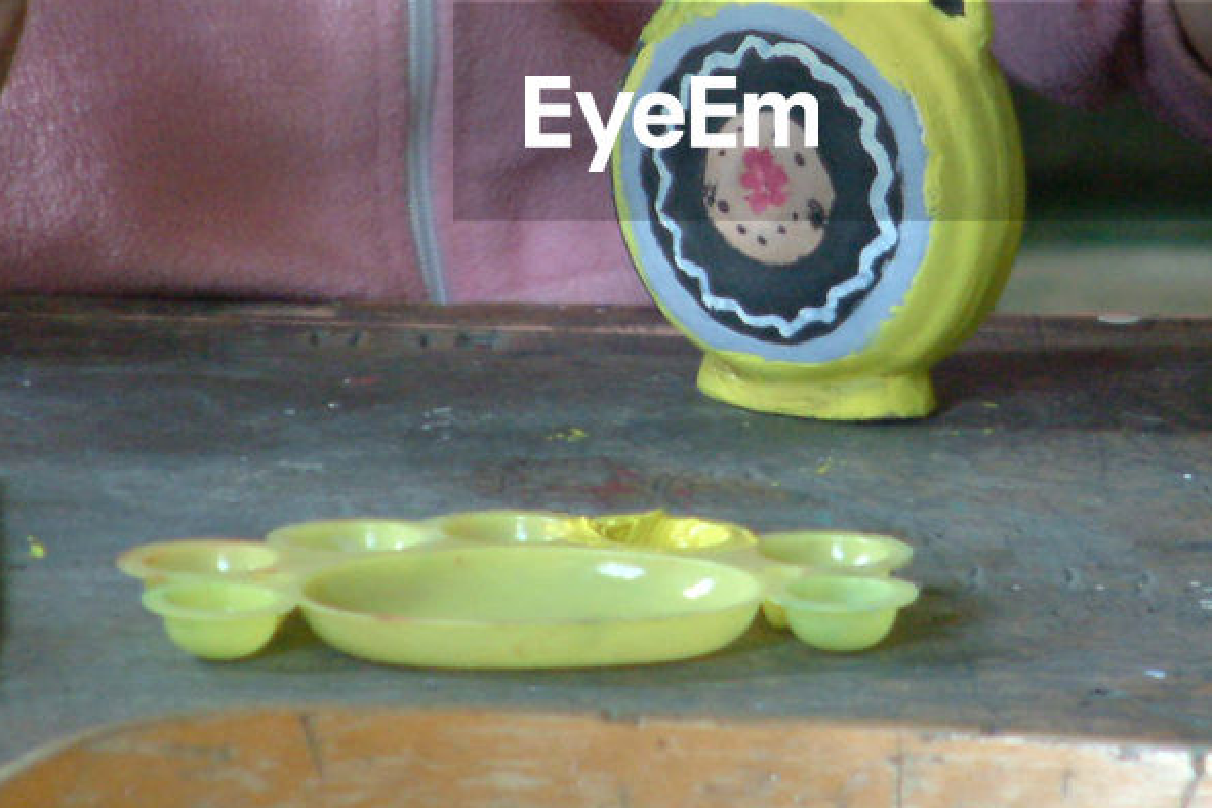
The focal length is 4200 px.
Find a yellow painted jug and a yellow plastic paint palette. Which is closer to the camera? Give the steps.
Yellow painted jug: at (821, 132), depth ≈ 106.0 cm
Yellow plastic paint palette: at (519, 587), depth ≈ 93.0 cm
Comparison: 93.0 < 106.0
Answer: yellow plastic paint palette
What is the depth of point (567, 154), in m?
1.295
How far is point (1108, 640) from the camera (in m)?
0.908
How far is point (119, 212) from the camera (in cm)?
124.7
